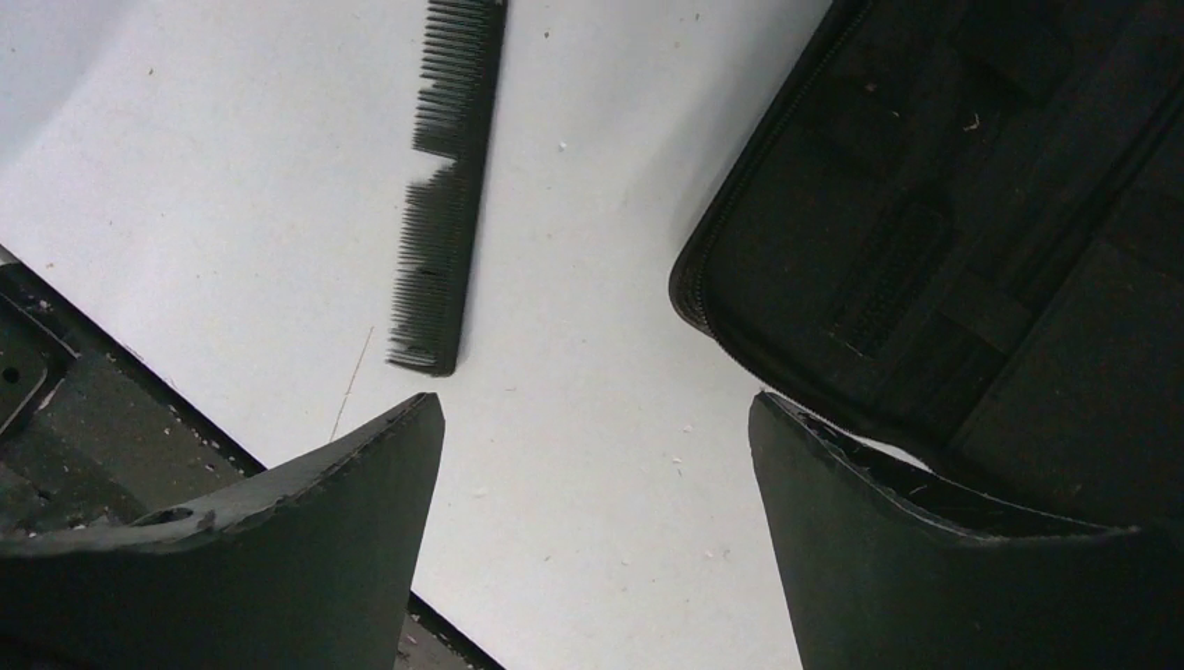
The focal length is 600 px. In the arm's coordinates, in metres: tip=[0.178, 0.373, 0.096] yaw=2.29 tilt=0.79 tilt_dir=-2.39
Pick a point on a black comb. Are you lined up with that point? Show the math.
Black comb: pixel (441, 191)
Where the gripper would land if it went straight down: (603, 361)
Error right in the image ≈ -0.059 m
Error up in the image ≈ 0.063 m
Image right, in the arm's axes = (cos(yaw), sin(yaw)) = (cos(2.29), sin(2.29)) = (-0.659, 0.752)
Image up, in the arm's axes = (-sin(yaw), cos(yaw)) = (-0.752, -0.659)
Move = error right * image right + error up * image up = -0.059 * (-0.659, 0.752) + 0.063 * (-0.752, -0.659) = (-0.008, -0.086) m
New position = tip + move = (0.178, 0.373) + (-0.008, -0.086) = (0.170, 0.287) m
Distance to move = sqrt((-0.008)^2 + (-0.086)^2) = 0.086 m
Lined up (within 0.02 m)? 0.086 >= 0.02, so no
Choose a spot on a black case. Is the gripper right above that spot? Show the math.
Black case: pixel (930, 264)
Where the gripper would land if it went straight down: (603, 361)
Error right in the image ≈ 0.117 m
Error up in the image ≈ 0.037 m
Image right, in the arm's axes = (cos(yaw), sin(yaw)) = (cos(2.29), sin(2.29)) = (-0.659, 0.752)
Image up, in the arm's axes = (-sin(yaw), cos(yaw)) = (-0.752, -0.659)
Move = error right * image right + error up * image up = 0.117 * (-0.659, 0.752) + 0.037 * (-0.752, -0.659) = (-0.105, 0.064) m
New position = tip + move = (0.178, 0.373) + (-0.105, 0.064) = (0.073, 0.437) m
Distance to move = sqrt((-0.105)^2 + 0.064^2) = 0.123 m
Lined up (within 0.02 m)? 0.123 >= 0.02, so no
